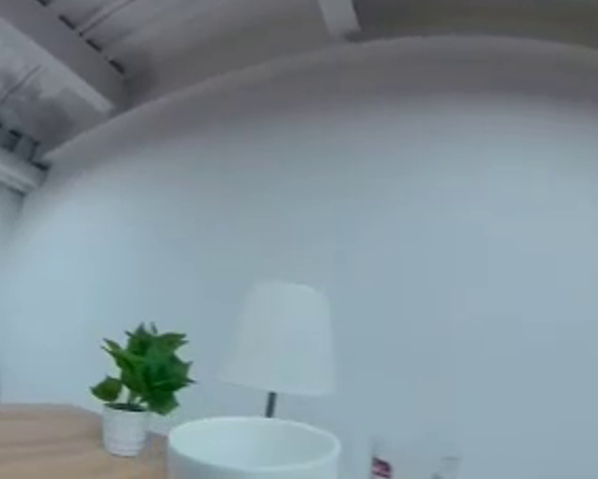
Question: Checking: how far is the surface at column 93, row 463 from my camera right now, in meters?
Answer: 0.394 meters.

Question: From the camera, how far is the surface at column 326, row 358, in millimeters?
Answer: I'd estimate 453 millimeters.

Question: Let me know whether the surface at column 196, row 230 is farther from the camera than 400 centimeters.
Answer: No

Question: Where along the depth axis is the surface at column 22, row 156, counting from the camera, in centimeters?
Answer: Maybe 270.9 centimeters.

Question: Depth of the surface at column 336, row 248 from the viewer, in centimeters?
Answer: That's 130.5 centimeters.

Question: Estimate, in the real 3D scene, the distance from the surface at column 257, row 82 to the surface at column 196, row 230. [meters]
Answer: approx 0.985 meters

